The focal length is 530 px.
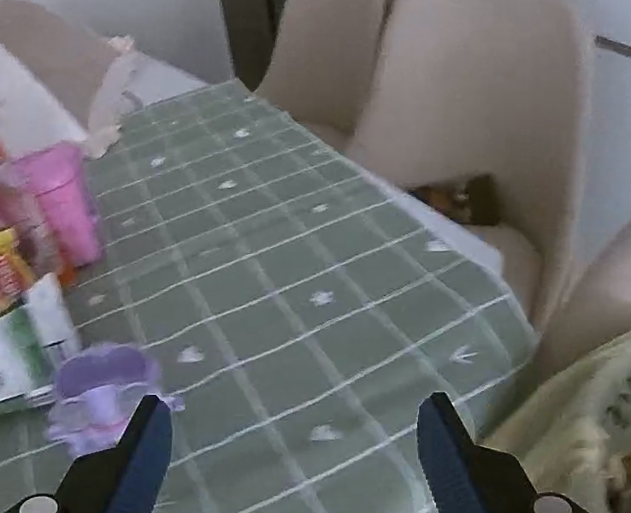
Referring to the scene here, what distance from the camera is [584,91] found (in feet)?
2.44

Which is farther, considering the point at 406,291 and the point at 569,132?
the point at 569,132

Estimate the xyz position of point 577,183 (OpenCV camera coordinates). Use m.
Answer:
(0.430, -0.122, 0.788)

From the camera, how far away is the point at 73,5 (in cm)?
178.5

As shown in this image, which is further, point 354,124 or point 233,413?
point 354,124

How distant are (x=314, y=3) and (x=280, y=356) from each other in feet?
3.53

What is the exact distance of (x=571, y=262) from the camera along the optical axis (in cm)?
80.1

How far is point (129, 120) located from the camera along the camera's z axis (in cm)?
66.9

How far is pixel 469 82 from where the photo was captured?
89.1cm

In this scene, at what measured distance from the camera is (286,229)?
17.09 inches

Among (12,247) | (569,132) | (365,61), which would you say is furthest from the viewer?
(365,61)

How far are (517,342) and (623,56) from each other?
0.76 metres

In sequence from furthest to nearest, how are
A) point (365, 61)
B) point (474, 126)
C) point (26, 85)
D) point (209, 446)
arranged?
1. point (365, 61)
2. point (474, 126)
3. point (26, 85)
4. point (209, 446)

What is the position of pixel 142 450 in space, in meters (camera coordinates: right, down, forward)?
(-0.034, 0.038, 0.094)

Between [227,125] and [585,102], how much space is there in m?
0.57

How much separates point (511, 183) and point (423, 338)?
0.70 meters

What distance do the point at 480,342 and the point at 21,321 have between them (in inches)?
11.58

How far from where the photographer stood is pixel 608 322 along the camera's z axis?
30.2cm

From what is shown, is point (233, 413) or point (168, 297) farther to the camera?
point (168, 297)

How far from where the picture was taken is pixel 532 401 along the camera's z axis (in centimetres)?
29.0

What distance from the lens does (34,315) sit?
0.996ft

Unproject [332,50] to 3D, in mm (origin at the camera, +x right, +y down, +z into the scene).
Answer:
(41, -471, 1144)

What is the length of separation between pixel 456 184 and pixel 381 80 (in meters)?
0.25
